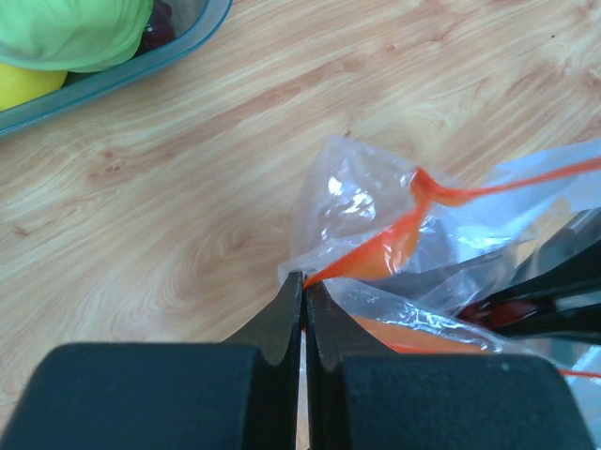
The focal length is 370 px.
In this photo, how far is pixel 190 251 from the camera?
28.3 centimetres

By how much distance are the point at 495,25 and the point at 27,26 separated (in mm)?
437

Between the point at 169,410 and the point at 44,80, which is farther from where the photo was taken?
the point at 44,80

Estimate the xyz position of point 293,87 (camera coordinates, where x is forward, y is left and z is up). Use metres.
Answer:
(0.322, 0.012, 0.123)

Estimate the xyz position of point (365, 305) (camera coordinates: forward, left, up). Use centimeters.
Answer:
(14.8, -2.4, -3.1)

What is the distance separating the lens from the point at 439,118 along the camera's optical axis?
1.209 ft

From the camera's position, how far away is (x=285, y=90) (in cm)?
32.0

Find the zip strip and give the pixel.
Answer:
(395, 232)

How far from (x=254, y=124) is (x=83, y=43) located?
0.476ft

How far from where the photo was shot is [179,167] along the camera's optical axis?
0.29 m

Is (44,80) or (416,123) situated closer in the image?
(44,80)

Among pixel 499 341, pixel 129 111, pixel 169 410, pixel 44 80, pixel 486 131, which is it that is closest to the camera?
pixel 169 410

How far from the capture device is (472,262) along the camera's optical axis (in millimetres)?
154

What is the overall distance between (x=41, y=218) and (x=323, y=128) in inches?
9.01

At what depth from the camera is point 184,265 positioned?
0.28 metres

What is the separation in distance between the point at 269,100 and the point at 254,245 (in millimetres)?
125

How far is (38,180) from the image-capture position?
0.26 meters

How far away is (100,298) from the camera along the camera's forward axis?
26.0 centimetres
